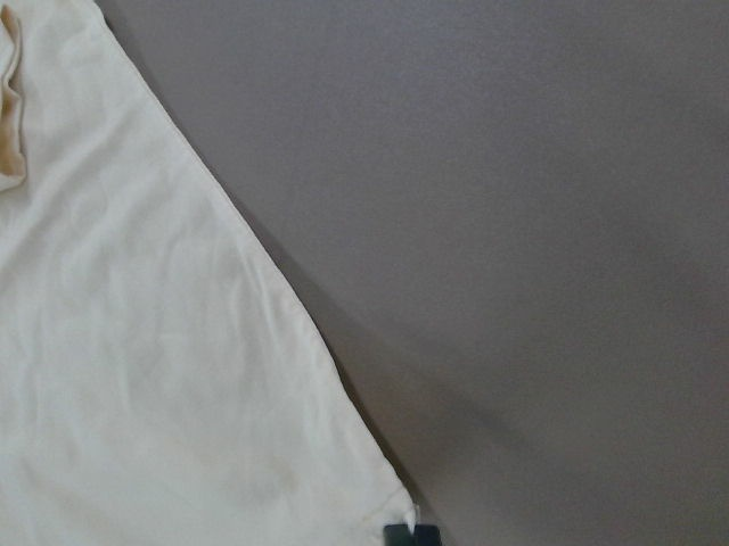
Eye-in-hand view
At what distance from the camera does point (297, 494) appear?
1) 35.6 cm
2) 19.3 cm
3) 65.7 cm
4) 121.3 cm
2
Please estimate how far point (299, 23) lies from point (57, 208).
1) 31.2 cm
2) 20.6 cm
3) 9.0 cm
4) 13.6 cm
4
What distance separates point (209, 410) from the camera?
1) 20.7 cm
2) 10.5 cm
1
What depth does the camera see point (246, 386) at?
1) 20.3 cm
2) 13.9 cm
1
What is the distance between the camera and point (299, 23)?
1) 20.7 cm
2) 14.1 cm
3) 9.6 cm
1
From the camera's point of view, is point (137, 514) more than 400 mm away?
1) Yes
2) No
2
